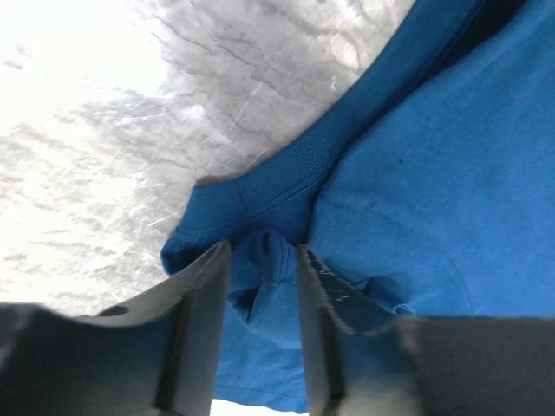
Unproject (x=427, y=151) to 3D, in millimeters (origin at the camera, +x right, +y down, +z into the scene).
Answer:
(70, -27, 157)

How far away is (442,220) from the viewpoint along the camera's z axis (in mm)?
186

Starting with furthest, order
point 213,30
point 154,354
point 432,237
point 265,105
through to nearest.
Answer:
point 432,237 > point 265,105 > point 213,30 > point 154,354

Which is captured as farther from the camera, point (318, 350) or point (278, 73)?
point (278, 73)

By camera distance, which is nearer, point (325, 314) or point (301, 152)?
point (325, 314)

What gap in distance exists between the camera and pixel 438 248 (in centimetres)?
19.7

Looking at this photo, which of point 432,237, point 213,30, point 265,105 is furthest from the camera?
point 432,237

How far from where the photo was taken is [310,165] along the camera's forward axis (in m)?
0.15

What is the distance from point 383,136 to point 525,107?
69mm

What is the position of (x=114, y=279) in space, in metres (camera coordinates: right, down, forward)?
(-0.091, 0.039, 0.191)

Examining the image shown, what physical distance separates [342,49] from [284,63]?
2.3 centimetres

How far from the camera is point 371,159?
15.2 centimetres

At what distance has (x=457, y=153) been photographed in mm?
161

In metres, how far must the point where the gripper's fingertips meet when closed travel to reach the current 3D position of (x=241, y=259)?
0.02

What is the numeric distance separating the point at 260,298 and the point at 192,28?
11.8 centimetres

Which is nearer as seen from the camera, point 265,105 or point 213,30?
point 213,30

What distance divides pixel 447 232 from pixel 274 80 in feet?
0.43

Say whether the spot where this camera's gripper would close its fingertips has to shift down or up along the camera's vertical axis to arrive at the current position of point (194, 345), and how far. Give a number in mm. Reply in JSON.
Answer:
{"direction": "down", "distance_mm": 18}

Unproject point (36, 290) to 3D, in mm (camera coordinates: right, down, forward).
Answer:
(-134, 45, 187)

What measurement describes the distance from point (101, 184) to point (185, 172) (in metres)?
0.04

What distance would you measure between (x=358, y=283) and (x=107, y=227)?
14.5cm

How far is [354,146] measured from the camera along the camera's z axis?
14.6 centimetres

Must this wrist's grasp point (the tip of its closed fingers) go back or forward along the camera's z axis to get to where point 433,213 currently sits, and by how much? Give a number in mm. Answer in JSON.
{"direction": "forward", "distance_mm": 32}

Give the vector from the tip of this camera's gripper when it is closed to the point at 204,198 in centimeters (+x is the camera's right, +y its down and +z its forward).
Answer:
(-2.8, -2.3, 0.9)

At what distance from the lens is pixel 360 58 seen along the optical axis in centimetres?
13.3

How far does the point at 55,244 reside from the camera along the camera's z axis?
0.17 meters

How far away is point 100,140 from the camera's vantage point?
0.14 metres
